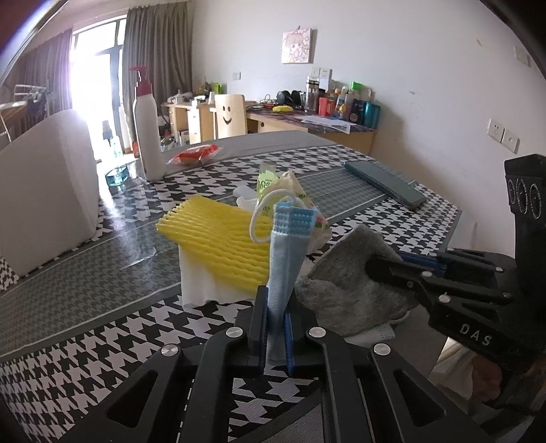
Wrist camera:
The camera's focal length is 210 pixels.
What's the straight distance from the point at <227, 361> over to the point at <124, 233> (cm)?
Approximately 21 centimeters.
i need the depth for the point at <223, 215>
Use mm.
Roughly 175 millimeters.
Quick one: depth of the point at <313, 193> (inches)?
I'd say 11 inches.
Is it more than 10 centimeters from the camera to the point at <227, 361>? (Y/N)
N
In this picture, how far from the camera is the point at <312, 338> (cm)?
Maybe 7 centimeters.
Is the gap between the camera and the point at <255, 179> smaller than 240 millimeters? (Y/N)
N
